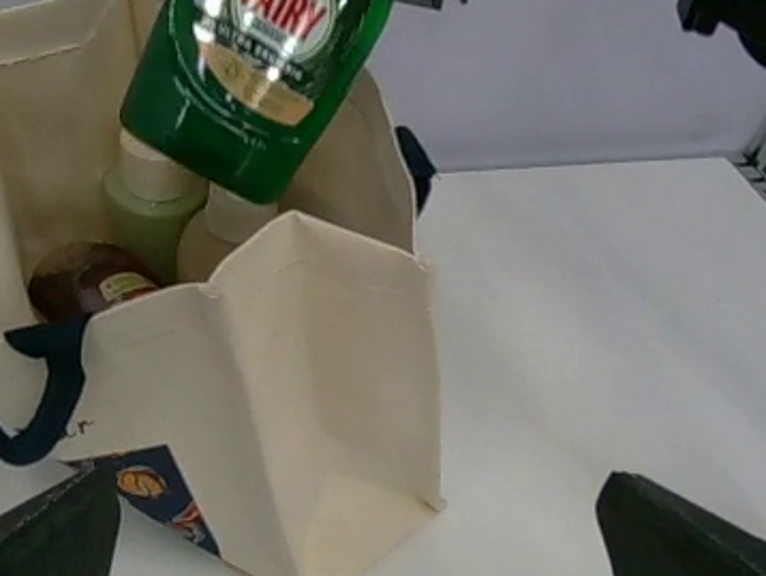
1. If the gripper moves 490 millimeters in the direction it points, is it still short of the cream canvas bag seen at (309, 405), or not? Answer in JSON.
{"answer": false}
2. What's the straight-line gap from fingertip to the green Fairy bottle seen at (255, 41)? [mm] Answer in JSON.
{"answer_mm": 285}
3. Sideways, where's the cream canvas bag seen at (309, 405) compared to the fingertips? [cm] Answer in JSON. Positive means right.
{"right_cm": -3.6}
